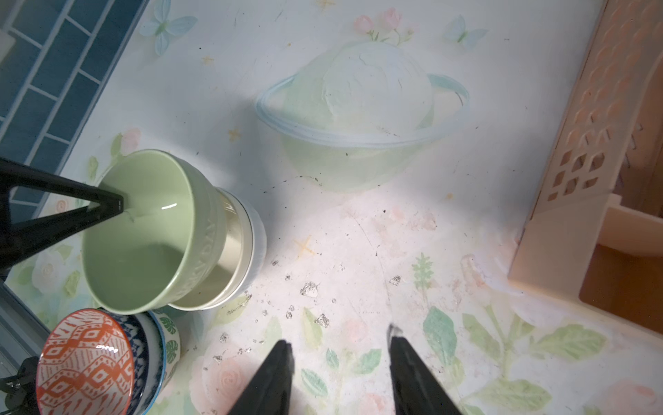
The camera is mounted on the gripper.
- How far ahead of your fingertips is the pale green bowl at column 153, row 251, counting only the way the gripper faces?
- Still 113mm.
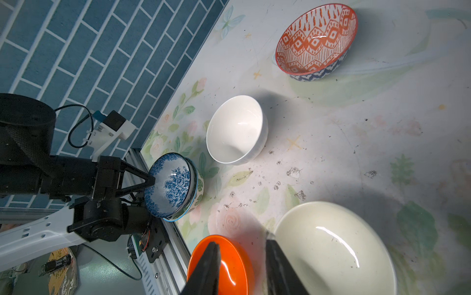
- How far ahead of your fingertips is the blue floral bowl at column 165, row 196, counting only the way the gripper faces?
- Still 209mm.
